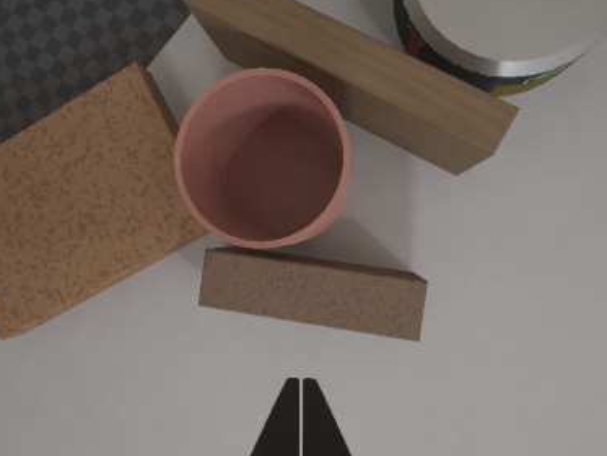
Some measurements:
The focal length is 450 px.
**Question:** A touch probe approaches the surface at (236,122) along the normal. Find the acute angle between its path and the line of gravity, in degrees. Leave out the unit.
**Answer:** 89

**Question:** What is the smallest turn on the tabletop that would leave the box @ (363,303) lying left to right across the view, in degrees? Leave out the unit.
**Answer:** 8

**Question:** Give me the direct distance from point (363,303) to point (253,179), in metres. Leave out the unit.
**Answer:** 0.082

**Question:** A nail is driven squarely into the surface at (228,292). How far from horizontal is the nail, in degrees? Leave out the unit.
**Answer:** 90

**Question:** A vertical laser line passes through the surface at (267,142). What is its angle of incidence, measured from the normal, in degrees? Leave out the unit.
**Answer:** 0

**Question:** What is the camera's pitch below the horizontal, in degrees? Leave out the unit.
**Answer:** 84

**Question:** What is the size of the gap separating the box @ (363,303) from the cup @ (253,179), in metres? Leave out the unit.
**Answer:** 0.004

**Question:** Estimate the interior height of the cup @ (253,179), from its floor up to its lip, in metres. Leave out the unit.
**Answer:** 0.060

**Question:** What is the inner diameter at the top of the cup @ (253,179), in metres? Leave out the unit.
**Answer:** 0.055

